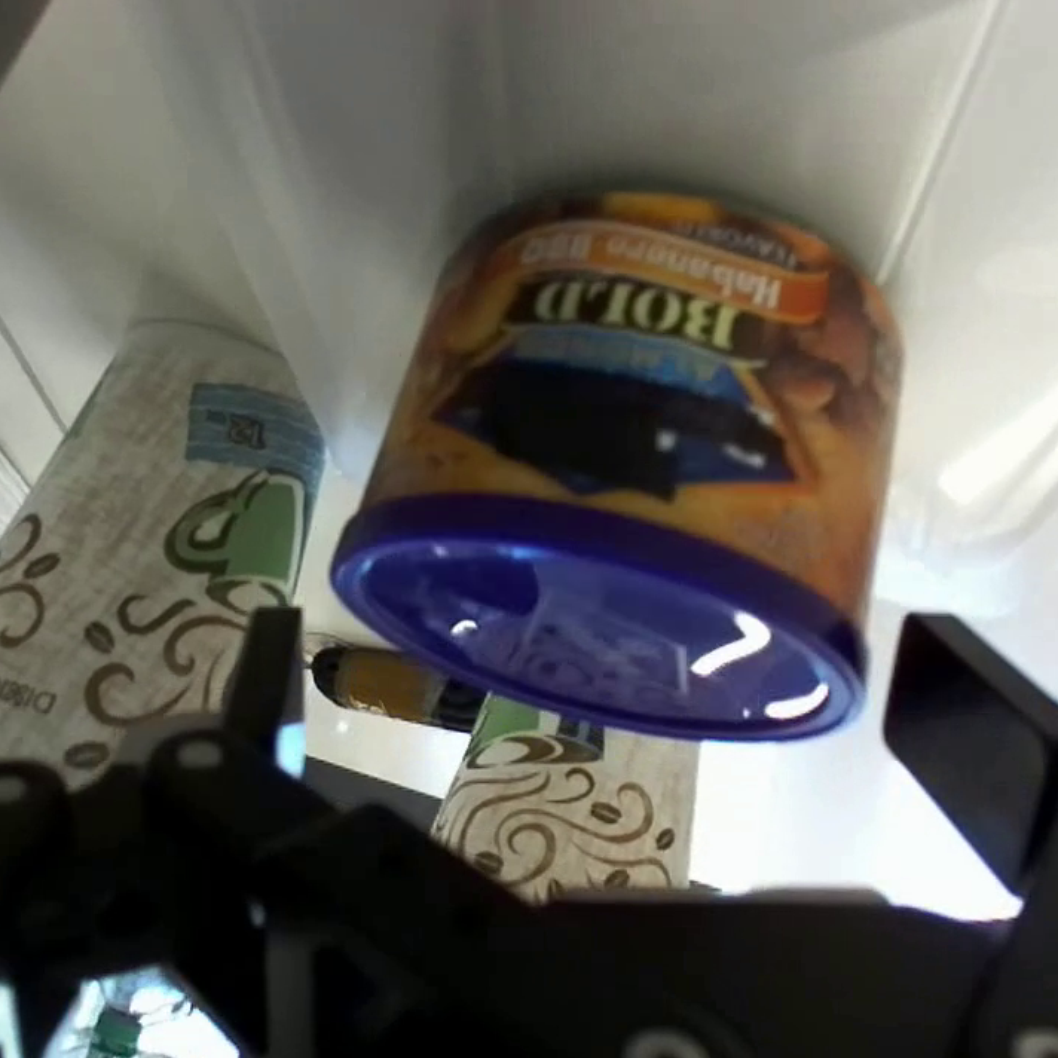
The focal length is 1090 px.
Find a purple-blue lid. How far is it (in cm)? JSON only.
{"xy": [586, 611], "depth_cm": 16.5}
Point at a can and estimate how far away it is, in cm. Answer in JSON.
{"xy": [611, 540], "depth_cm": 14.4}
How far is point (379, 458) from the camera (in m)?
0.180
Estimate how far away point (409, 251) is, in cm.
21.4
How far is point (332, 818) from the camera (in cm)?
9.8
